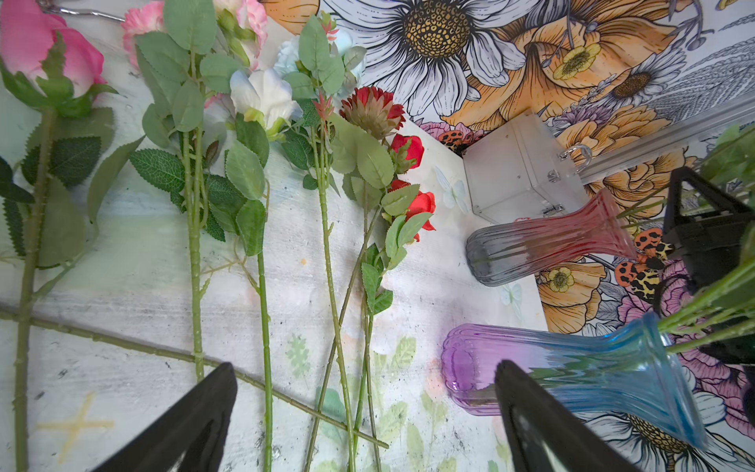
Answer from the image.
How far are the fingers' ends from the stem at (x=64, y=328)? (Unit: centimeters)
Around 19 cm, I'd say.
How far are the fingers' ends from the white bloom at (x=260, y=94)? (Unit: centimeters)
Around 25 cm, I'd say.
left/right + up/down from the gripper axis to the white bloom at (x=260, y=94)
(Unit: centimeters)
Move 10 cm left and 8 cm up.
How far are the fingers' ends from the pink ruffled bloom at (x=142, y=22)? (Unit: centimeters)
Around 29 cm, I'd say.
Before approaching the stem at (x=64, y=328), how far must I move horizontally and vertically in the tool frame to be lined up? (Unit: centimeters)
Move 18 cm left and 3 cm down.
